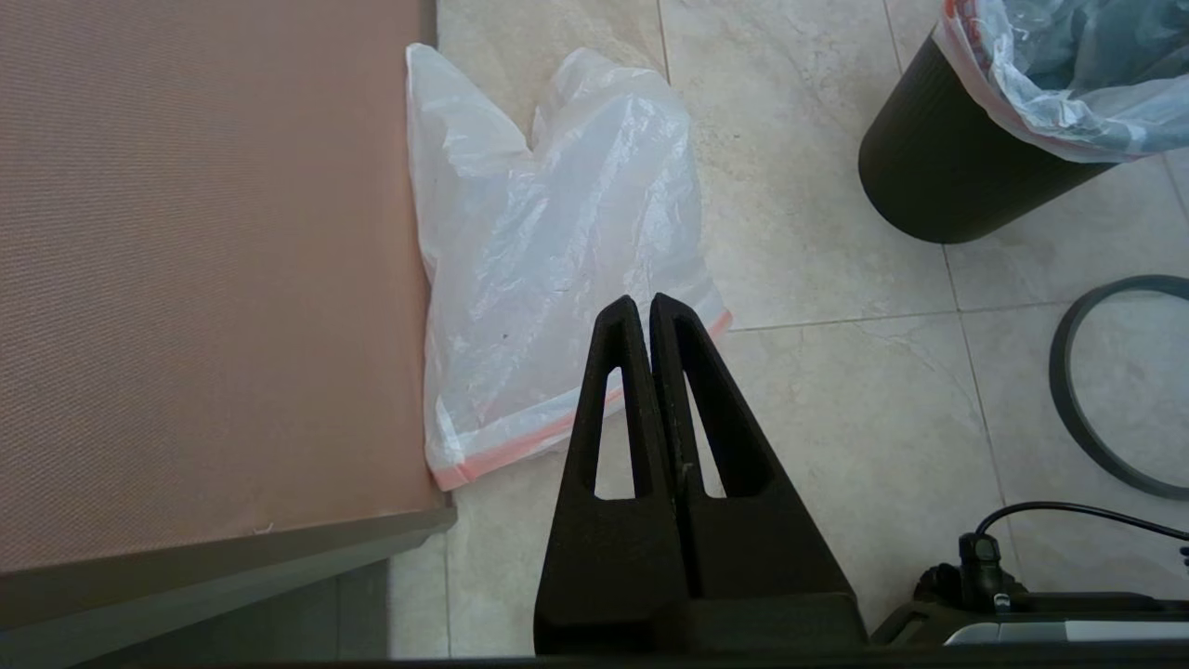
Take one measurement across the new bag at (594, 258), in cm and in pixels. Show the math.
Physical size ≈ 27.2 cm
Opposite edges: (426, 268), (701, 253)
Size in pixels = √((701 − 426)² + (268 − 253)²) = 275 px
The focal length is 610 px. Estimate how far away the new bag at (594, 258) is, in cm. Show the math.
Distance from the camera = focal length × physical size / size in pixels = 610 × 27.2 / 275 = 60.3 cm
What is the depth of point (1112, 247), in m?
0.731
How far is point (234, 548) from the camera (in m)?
0.288
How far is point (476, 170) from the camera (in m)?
0.572
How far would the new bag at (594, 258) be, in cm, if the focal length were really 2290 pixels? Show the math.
Distance from the camera = focal length × physical size / size in pixels = 2290 × 27.2 / 275 = 226.5 cm
